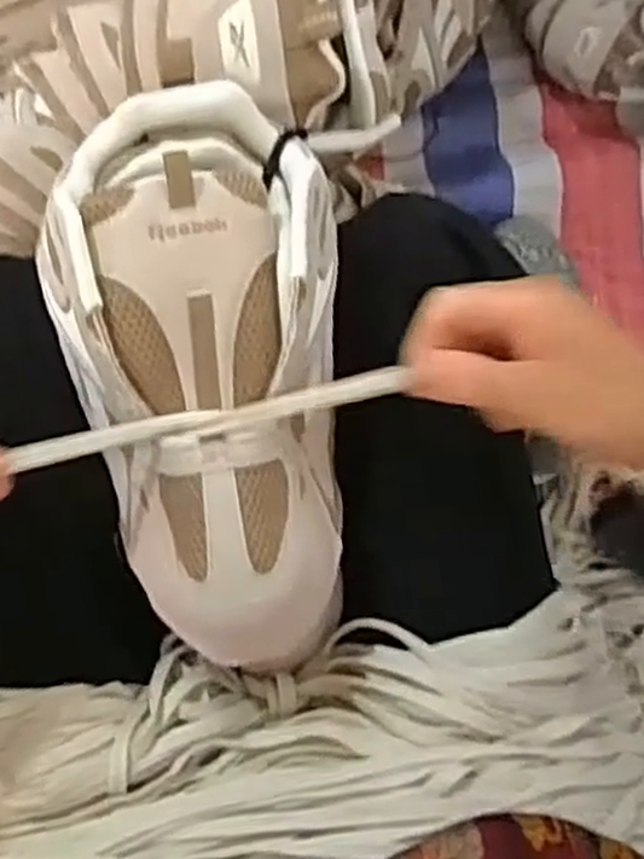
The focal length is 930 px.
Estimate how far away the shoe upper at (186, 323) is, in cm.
41.1
